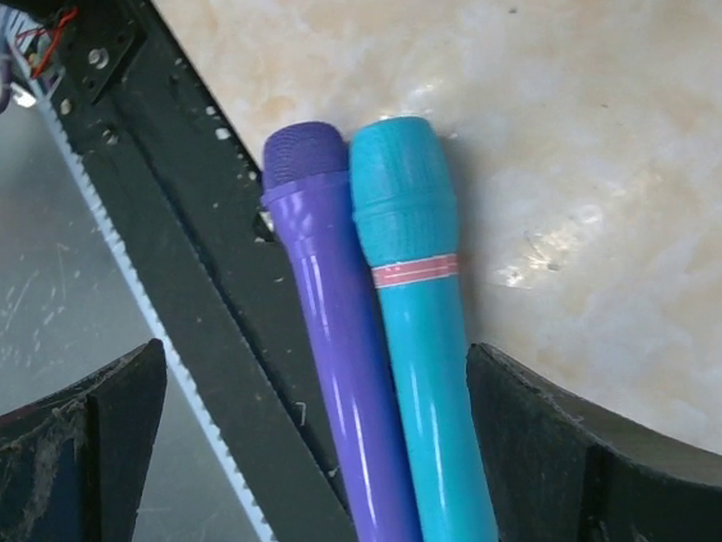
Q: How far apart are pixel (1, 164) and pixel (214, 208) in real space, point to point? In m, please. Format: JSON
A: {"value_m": 0.246}
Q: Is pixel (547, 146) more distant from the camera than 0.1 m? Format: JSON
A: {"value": true}
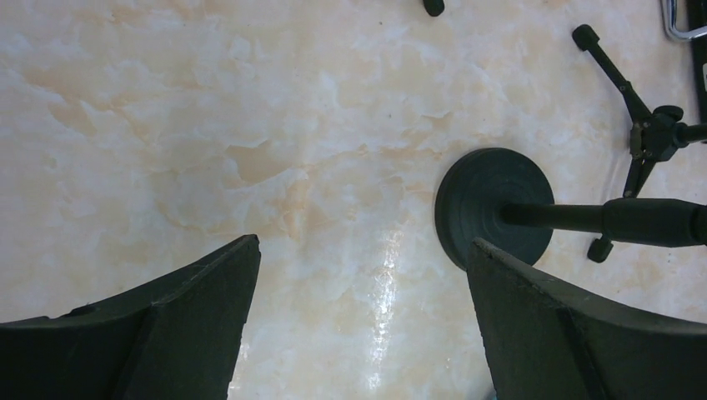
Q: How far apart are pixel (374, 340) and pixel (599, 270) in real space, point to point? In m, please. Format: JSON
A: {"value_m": 0.230}
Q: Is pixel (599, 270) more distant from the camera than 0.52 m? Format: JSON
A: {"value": false}
